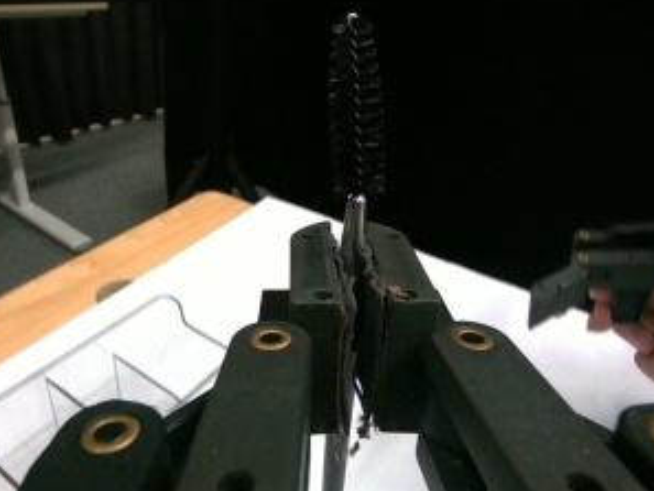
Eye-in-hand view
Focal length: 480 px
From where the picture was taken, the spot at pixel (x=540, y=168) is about 98.1 cm away.
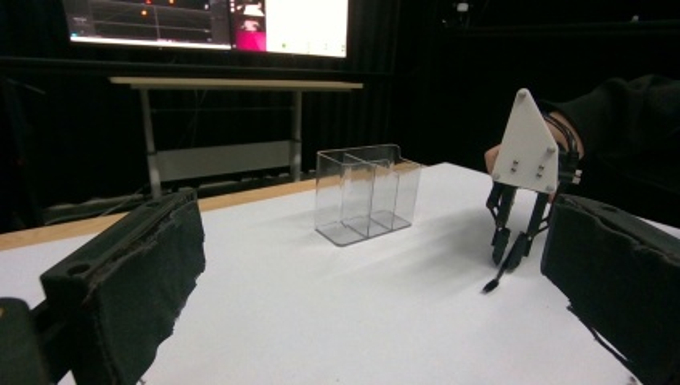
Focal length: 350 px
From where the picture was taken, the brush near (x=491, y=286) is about 34.3 cm away.
